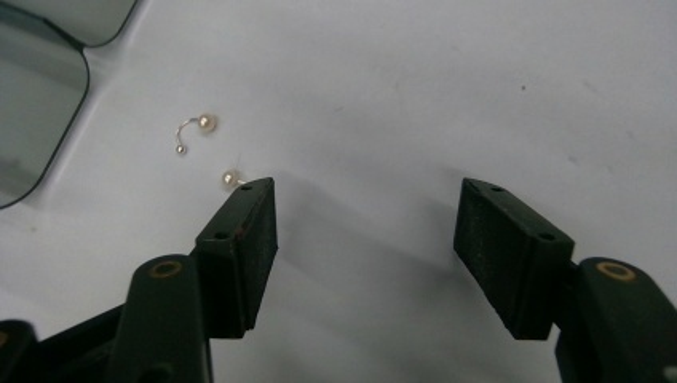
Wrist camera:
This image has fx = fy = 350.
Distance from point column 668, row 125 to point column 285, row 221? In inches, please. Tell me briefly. Looks like 5.1 inches.
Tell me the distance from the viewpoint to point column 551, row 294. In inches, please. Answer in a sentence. It's 2.6 inches away.
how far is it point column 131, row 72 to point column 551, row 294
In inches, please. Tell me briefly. approx 5.7 inches
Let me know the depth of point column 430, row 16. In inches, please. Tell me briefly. Close to 4.8 inches.
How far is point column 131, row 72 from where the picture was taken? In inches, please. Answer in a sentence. That's 4.9 inches.
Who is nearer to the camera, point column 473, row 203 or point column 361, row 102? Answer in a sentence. The nearer one is point column 473, row 203.
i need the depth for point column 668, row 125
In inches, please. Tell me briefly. 4.5 inches, roughly.
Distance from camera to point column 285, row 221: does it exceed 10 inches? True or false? False.
